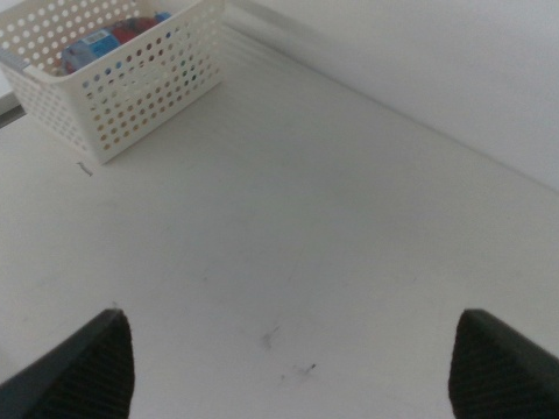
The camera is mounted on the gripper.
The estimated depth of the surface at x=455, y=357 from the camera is 117 mm.
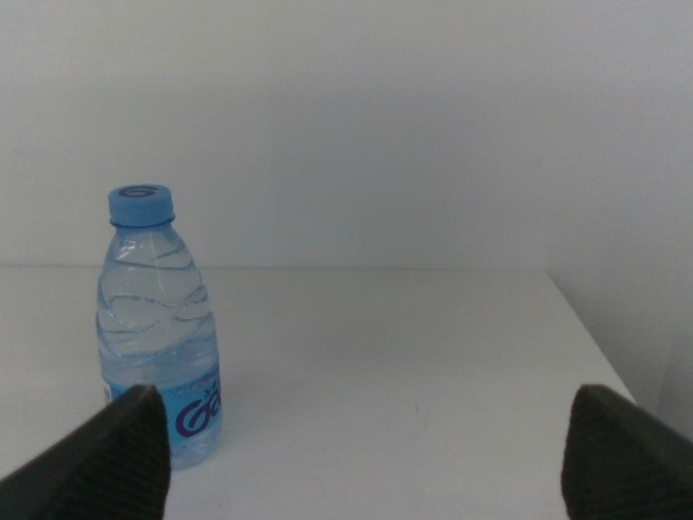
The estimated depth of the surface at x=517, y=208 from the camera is 631 mm.
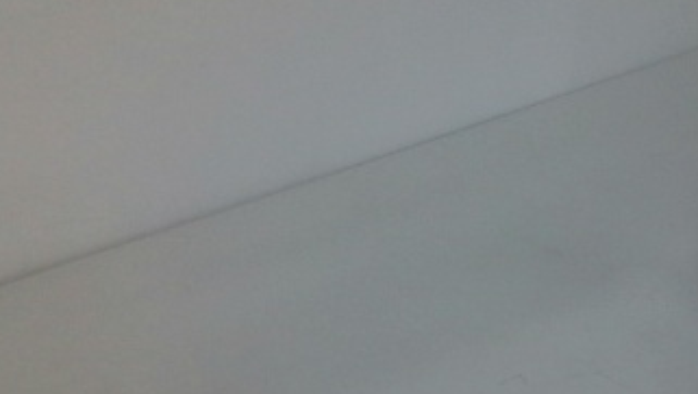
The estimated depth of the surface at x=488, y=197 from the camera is 655 mm.
